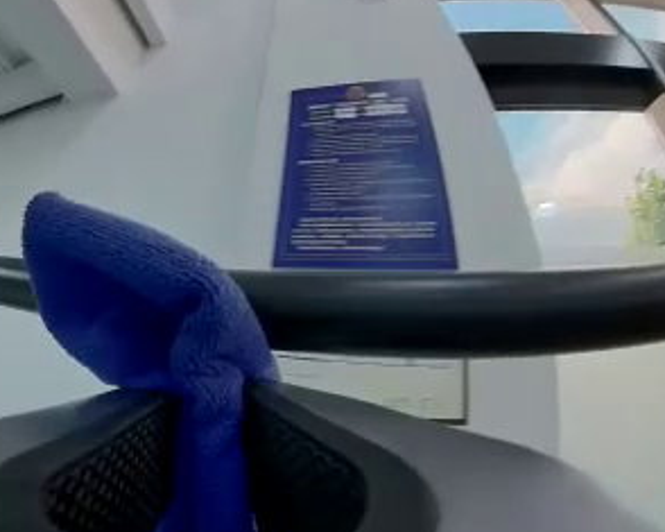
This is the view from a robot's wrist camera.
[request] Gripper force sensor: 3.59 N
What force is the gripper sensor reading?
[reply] 3.59 N
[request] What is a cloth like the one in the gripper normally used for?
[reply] Wiping and cleaning surfaces
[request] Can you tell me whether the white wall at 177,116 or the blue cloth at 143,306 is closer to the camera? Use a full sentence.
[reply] From the camera's viewpoint, the closer of the white wall at 177,116 and the blue cloth at 143,306 is the blue cloth.
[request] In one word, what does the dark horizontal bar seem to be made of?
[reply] Metal
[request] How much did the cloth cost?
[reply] Can't tell from the photo
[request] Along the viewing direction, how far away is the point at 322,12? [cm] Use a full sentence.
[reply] The z-distance from the camera to the point at 322,12 is 87.5 cm.
